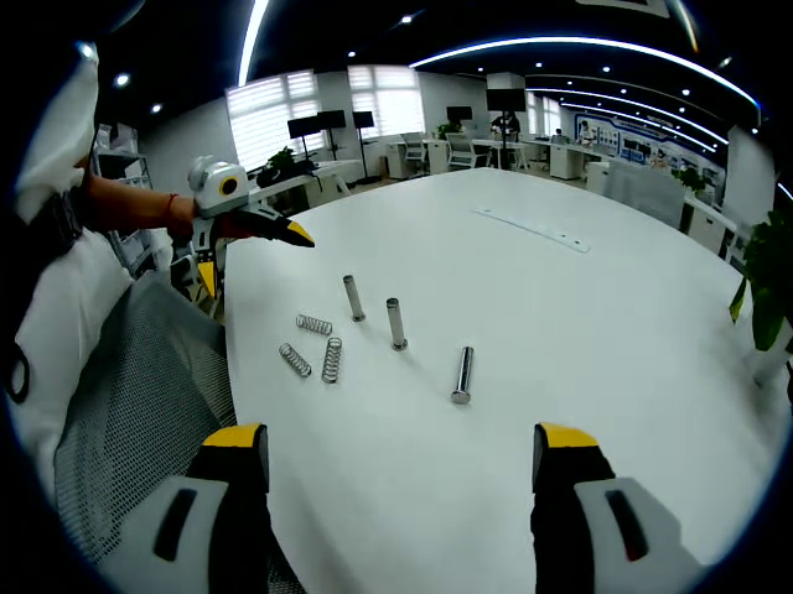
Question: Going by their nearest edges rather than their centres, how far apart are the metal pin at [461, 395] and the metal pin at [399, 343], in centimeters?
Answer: 6 cm

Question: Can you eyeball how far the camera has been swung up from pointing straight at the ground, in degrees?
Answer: 54°

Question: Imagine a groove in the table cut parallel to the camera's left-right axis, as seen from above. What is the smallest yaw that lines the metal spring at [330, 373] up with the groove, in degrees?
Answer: 90°

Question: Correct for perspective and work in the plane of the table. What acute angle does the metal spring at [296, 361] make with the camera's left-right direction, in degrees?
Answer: 40°

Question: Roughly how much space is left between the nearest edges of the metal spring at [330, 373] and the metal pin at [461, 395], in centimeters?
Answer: 11 cm

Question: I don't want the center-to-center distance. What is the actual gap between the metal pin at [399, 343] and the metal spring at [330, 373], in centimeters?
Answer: 6 cm

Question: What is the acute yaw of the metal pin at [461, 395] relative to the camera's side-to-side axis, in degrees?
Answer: 76°

